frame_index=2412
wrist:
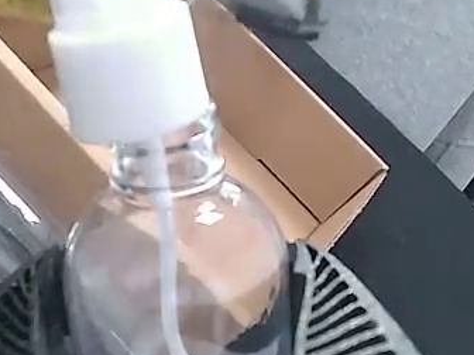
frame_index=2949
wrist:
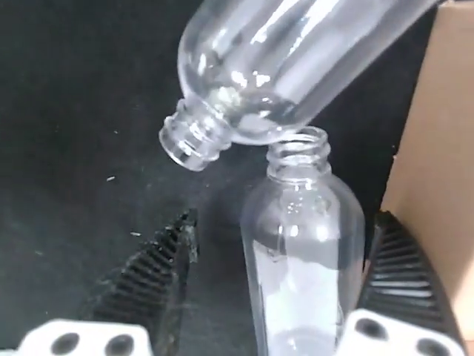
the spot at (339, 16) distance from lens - 0.079 m
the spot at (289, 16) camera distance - 0.079 m
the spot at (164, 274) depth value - 0.099 m
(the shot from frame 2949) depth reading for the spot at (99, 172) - 0.135 m
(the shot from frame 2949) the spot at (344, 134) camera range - 0.126 m
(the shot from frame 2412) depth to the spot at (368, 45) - 0.508 m
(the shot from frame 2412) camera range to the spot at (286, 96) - 0.328 m
